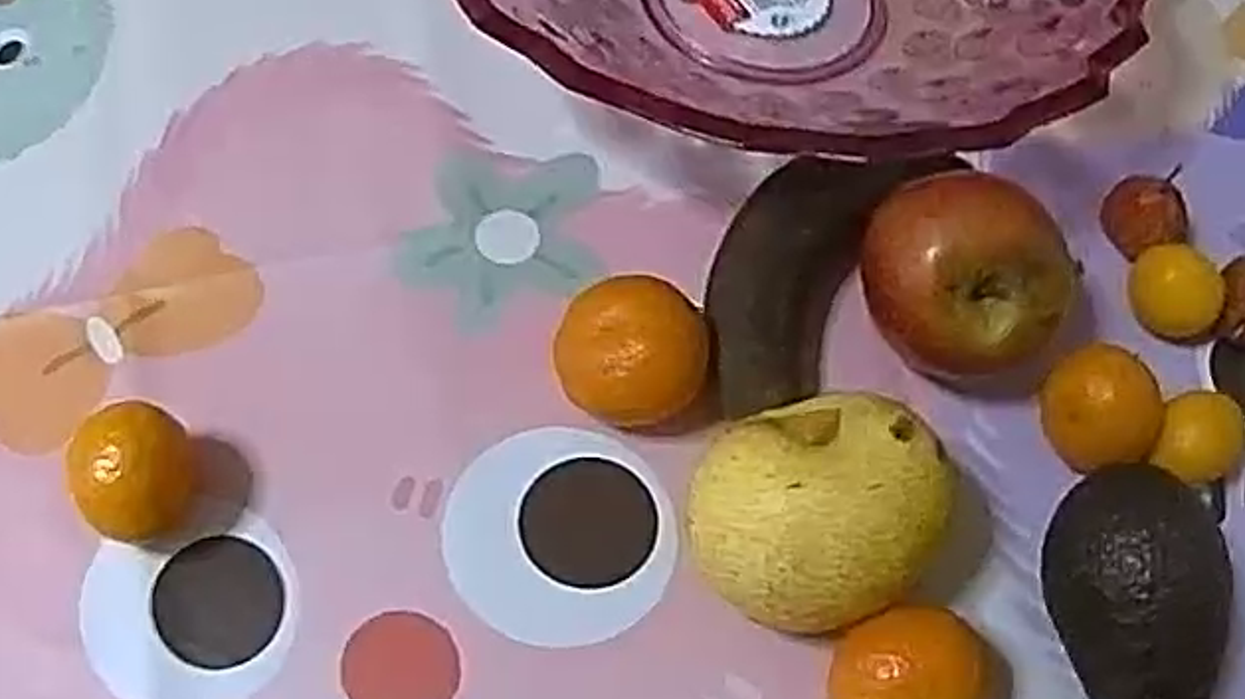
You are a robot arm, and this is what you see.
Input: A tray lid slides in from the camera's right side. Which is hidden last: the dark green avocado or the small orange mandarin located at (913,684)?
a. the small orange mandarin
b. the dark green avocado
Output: a
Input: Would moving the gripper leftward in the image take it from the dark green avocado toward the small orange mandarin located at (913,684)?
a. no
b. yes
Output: b
